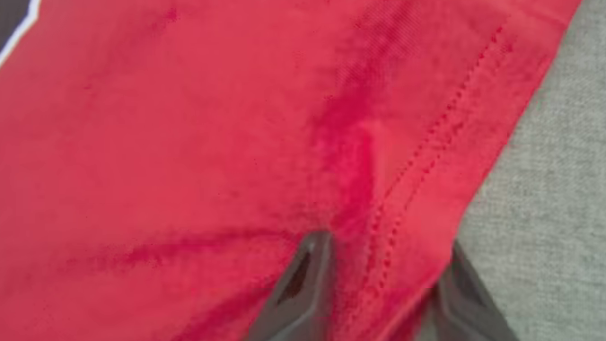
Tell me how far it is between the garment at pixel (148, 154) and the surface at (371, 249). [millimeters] About 61 mm
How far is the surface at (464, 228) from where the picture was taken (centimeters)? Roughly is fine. About 10 cm
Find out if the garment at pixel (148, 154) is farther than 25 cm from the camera No
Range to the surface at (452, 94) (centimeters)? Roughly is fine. About 12 cm
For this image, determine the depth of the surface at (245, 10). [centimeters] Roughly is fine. About 13 cm
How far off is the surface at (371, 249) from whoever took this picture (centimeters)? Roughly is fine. About 10 cm
